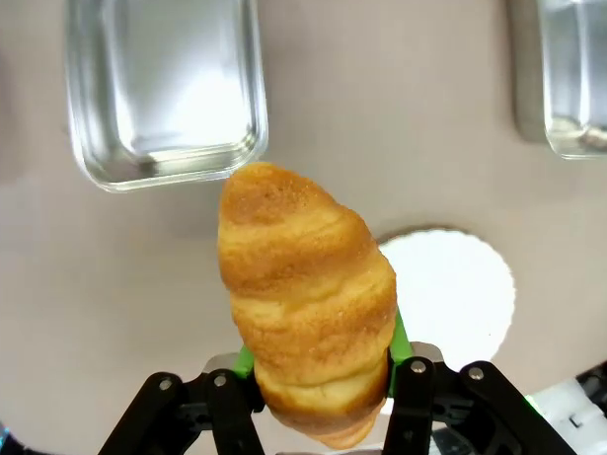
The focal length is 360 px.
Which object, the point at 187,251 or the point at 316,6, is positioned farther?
the point at 187,251

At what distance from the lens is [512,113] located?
0.909 feet

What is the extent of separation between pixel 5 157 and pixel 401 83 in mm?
350

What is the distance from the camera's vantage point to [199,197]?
0.902 ft

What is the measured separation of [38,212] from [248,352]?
0.874 feet

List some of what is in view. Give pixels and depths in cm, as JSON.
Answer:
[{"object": "steel tray", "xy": [163, 81], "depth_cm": 23.9}, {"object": "croissant", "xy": [306, 294], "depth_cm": 9.6}]

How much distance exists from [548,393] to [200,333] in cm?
70.0

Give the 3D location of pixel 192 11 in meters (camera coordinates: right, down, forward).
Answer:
(-0.081, -0.160, 0.223)

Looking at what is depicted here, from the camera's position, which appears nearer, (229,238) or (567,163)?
(229,238)

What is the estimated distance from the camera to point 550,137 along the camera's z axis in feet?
0.773

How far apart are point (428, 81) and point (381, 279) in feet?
0.723

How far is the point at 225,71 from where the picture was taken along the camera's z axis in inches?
9.56

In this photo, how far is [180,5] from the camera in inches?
8.64

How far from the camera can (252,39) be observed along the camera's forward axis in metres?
0.228

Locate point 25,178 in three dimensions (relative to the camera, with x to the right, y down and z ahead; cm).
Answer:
(-24.6, -4.4, 24.7)

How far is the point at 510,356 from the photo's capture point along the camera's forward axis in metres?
0.386

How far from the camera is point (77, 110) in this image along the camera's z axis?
0.192 m

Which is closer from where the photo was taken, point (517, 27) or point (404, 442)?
point (404, 442)
